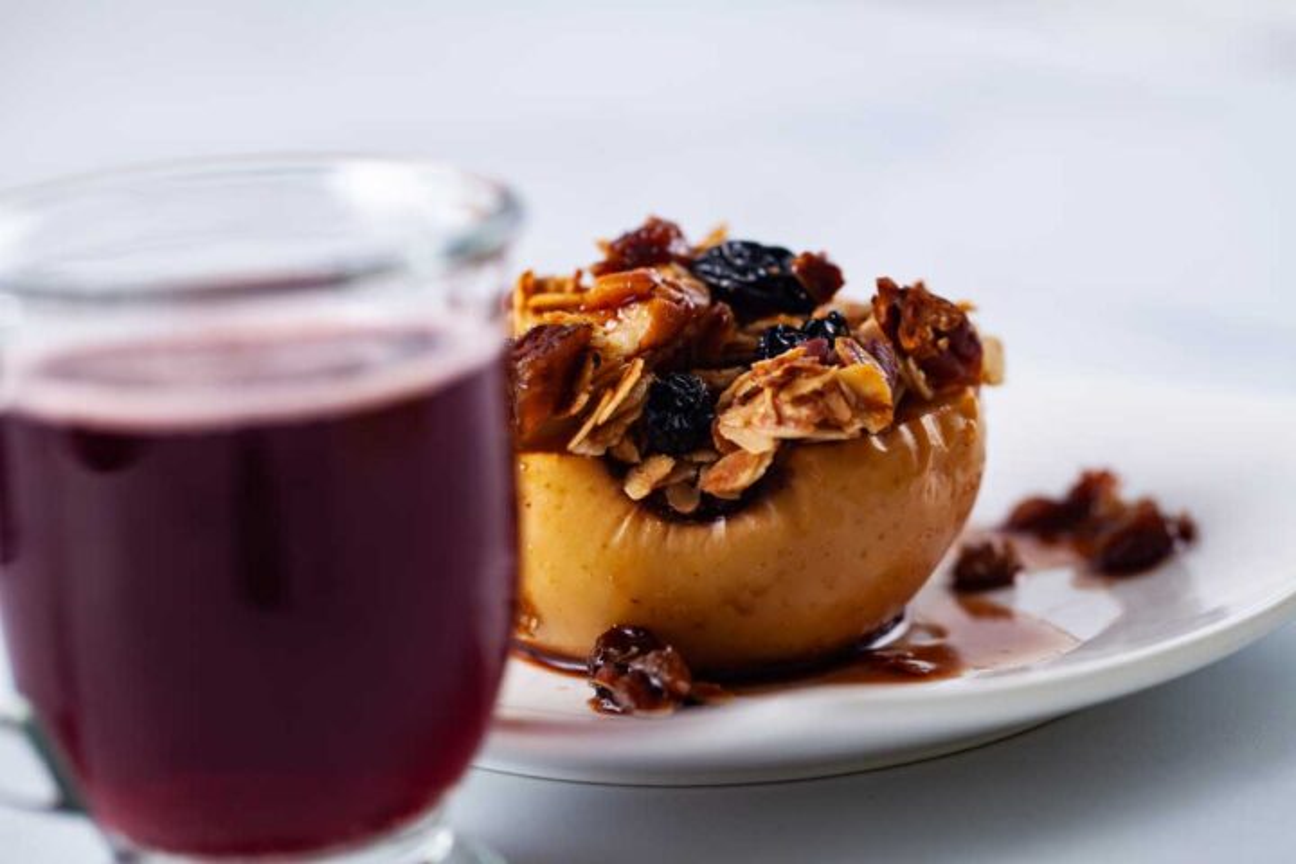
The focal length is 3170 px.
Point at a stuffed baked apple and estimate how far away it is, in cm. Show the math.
Location: (737, 450)
Edge pixels: (521, 468), (981, 429)
Size in pixels = sqrt((981 - 521)^2 + (468 - 429)^2) = 462 px
Physical size: about 7.0 cm
Depth = focal length * physical size / size in pixels = 3170 * 7.0 / 462 = 48.0 cm
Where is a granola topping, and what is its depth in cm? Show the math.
Location: (722, 362)
Edge pixels: (513, 369), (999, 348)
Size in pixels = sqrt((999 - 513)^2 + (369 - 348)^2) = 486 px
Physical size: about 7.3 cm
Depth = focal length * physical size / size in pixels = 3170 * 7.3 / 486 = 47.6 cm
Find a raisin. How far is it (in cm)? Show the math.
Location: (753, 279)
Edge pixels: (697, 256), (814, 303)
Size in pixels = sqrt((814 - 697)^2 + (303 - 256)^2) = 126 px
Physical size: about 2.0 cm
Depth = focal length * physical size / size in pixels = 3170 * 2.0 / 126 = 50.3 cm
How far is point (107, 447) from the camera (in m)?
0.38
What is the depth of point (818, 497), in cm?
47.0
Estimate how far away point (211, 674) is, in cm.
38.4
